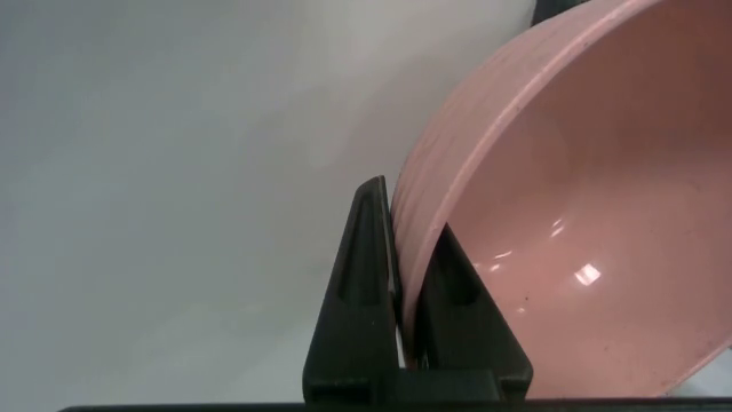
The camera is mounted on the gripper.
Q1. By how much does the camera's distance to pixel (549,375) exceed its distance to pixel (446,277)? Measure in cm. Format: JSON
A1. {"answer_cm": 6.1}

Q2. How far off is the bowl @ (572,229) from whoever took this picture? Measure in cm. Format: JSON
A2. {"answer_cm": 15.4}

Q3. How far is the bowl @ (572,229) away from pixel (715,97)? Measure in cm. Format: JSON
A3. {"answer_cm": 6.4}

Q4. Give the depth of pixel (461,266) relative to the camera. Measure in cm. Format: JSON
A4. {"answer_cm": 8.1}

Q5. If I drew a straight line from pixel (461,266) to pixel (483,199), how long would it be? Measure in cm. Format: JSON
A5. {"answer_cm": 6.3}

